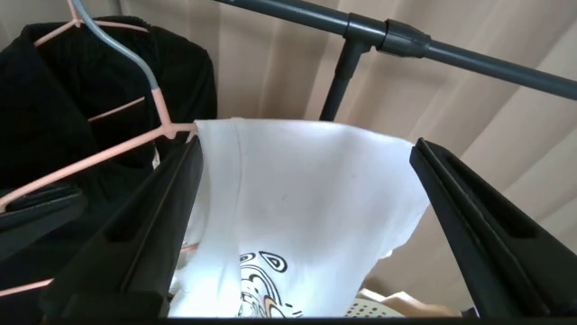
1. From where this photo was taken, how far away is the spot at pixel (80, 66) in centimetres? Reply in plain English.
Around 39.1 cm.
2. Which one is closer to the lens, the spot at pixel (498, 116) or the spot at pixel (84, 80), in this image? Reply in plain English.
That's the spot at pixel (84, 80).
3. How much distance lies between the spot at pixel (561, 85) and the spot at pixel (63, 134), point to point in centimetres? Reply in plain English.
62.6 cm or so.
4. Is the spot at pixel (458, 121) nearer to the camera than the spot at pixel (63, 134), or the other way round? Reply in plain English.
That's the spot at pixel (63, 134).
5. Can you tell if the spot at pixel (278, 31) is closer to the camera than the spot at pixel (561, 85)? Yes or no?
no
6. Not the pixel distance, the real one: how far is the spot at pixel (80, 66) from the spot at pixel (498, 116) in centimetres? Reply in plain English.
Looks like 74.3 cm.
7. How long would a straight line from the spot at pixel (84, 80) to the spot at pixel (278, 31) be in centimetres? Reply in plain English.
Just about 33.5 cm.
